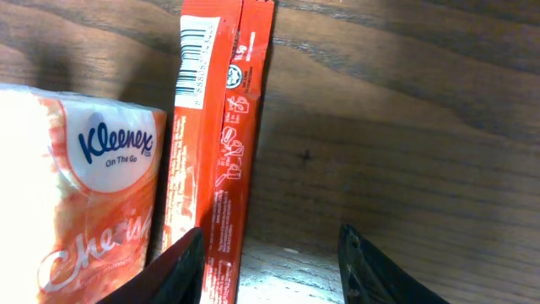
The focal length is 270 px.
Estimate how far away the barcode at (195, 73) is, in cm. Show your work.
True span ≈ 3.2 cm
Edges: (193, 107), (199, 17)
Apparent span = √((199 − 193)² + (107 − 17)²) = 90 px
Distance from the camera = focal length × true span / apparent span = 270 × 3.2 / 90 = 9.6 cm
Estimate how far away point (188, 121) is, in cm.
9.3
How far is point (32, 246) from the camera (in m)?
0.061
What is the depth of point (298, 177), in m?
0.099
